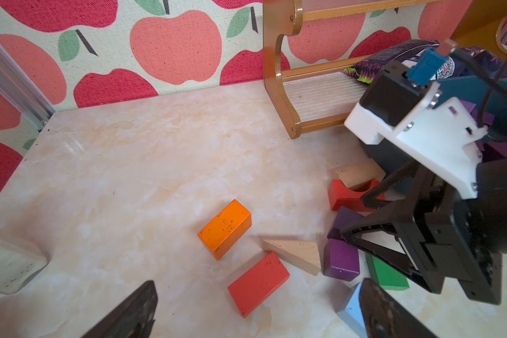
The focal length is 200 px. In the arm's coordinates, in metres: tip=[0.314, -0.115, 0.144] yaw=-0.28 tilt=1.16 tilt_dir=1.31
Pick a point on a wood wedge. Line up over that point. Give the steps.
Wood wedge: pixel (295, 256)
Going straight down, the gripper lands at: (261, 320)
Error right in the picture ≈ 0.037 m
Error up in the picture ≈ 0.049 m
Picture right, in the arm's axes = (cos(yaw), sin(yaw)) = (cos(-0.28), sin(-0.28)) = (0.961, -0.276)
Picture up, in the arm's axes = (-sin(yaw), cos(yaw)) = (0.276, 0.961)
Move = error right × picture right + error up × picture up = 0.037 × (0.961, -0.276) + 0.049 × (0.276, 0.961) = (0.049, 0.037) m
Goal = tip + move = (0.314, -0.115) + (0.049, 0.037) = (0.363, -0.078) m
Length of the move = √(0.049² + 0.037²) = 0.061 m
Lined up before moving (within 0.02 m)? 0.061 ≥ 0.02, so no
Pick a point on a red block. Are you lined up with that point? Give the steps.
Red block: pixel (257, 283)
Going straight down, the gripper lands at: (261, 320)
Error right in the picture ≈ -0.003 m
Error up in the picture ≈ 0.028 m
Picture right, in the arm's axes = (cos(yaw), sin(yaw)) = (cos(-0.28), sin(-0.28)) = (0.961, -0.276)
Picture up, in the arm's axes = (-sin(yaw), cos(yaw)) = (0.276, 0.961)
Move = error right × picture right + error up × picture up = -0.003 × (0.961, -0.276) + 0.028 × (0.276, 0.961) = (0.005, 0.028) m
Goal = tip + move = (0.314, -0.115) + (0.005, 0.028) = (0.319, -0.087) m
Length of the move = √(0.005² + 0.028²) = 0.028 m
Lined up (within 0.02 m)? 0.028 ≥ 0.02, so no
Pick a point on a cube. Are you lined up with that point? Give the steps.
Cube: pixel (341, 260)
Going straight down, the gripper lands at: (261, 320)
Error right in the picture ≈ 0.081 m
Error up in the picture ≈ 0.044 m
Picture right, in the arm's axes = (cos(yaw), sin(yaw)) = (cos(-0.28), sin(-0.28)) = (0.961, -0.276)
Picture up, in the arm's axes = (-sin(yaw), cos(yaw)) = (0.276, 0.961)
Move = error right × picture right + error up × picture up = 0.081 × (0.961, -0.276) + 0.044 × (0.276, 0.961) = (0.090, 0.020) m
Goal = tip + move = (0.314, -0.115) + (0.090, 0.020) = (0.404, -0.095) m
Length of the move = √(0.090² + 0.020²) = 0.092 m
Lined up (within 0.02 m)? 0.092 ≥ 0.02, so no
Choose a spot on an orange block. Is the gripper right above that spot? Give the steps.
Orange block: pixel (225, 229)
Going straight down, the gripper lands at: (261, 320)
Error right in the picture ≈ -0.039 m
Error up in the picture ≈ 0.077 m
Picture right, in the arm's axes = (cos(yaw), sin(yaw)) = (cos(-0.28), sin(-0.28)) = (0.961, -0.276)
Picture up, in the arm's axes = (-sin(yaw), cos(yaw)) = (0.276, 0.961)
Move = error right × picture right + error up × picture up = -0.039 × (0.961, -0.276) + 0.077 × (0.276, 0.961) = (-0.016, 0.085) m
Goal = tip + move = (0.314, -0.115) + (-0.016, 0.085) = (0.298, -0.030) m
Length of the move = √((-0.016)² + 0.085²) = 0.086 m
Lined up (within 0.02 m)? 0.086 ≥ 0.02, so no
